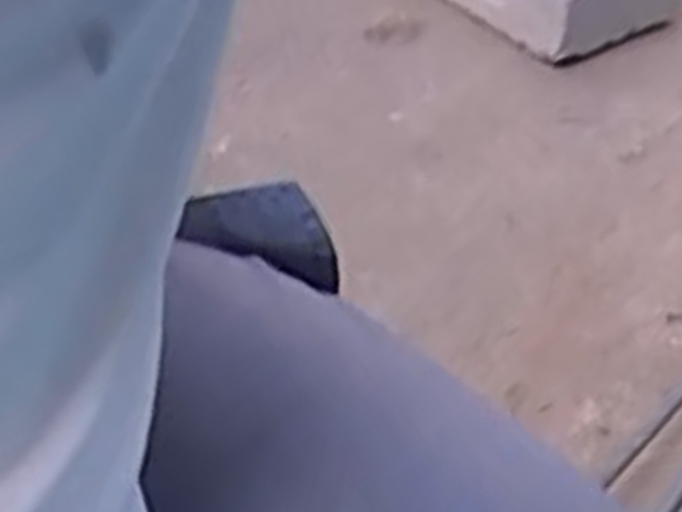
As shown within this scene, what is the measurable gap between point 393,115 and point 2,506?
766 millimetres

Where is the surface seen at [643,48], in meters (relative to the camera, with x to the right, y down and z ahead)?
(0.253, -0.174, 1.113)

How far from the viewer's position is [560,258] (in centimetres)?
90.2

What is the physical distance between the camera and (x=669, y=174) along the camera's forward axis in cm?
99.0

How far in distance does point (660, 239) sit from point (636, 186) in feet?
0.156

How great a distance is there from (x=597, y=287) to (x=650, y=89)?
0.842ft

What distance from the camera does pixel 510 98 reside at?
41.57 inches

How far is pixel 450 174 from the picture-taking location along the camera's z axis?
3.226 ft

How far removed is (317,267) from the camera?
0.429 m

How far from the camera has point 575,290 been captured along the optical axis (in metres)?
0.878

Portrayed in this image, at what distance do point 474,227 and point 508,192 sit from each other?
1.67 inches

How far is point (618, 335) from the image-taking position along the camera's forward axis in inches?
33.33

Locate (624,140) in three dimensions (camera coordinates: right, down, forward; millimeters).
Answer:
(213, -86, 996)

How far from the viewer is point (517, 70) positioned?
3.521ft

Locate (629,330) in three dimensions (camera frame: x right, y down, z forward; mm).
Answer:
(186, 48, 853)

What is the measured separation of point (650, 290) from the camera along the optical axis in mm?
883

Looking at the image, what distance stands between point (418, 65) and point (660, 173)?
22.9 cm

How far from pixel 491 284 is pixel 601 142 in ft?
0.551
